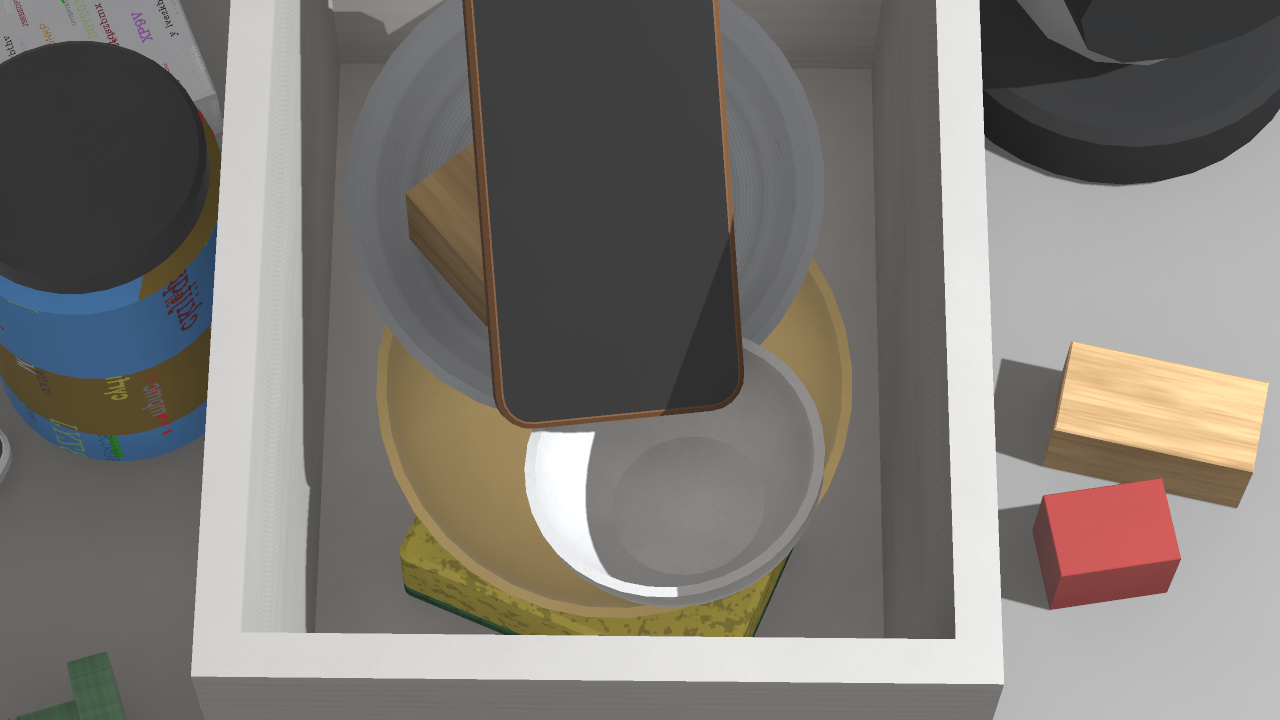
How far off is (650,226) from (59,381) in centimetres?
20.0

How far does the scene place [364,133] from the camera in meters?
1.066

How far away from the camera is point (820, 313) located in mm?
1086

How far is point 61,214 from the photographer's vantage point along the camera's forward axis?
1.030m

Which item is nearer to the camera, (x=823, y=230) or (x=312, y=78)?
(x=312, y=78)

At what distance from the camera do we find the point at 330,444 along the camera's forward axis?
114.8 centimetres

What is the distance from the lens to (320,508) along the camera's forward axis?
3.737 feet

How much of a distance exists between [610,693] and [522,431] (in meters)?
0.217

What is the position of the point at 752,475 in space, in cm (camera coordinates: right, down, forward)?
(3.2, 3.3, 103.3)

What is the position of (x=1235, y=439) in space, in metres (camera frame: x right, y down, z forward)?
(0.185, 0.025, 1.122)

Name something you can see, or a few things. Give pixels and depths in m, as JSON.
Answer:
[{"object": "block", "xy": [1156, 423], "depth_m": 1.124}, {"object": "jar", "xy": [105, 250], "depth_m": 1.026}]

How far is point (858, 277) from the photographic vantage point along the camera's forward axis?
3.852 ft

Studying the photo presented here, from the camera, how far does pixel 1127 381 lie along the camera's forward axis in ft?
3.705

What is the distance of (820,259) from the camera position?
1176mm

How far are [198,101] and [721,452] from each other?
0.786ft

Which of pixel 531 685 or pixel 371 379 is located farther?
pixel 371 379

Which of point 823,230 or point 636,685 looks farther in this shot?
point 823,230

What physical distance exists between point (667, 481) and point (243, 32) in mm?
183
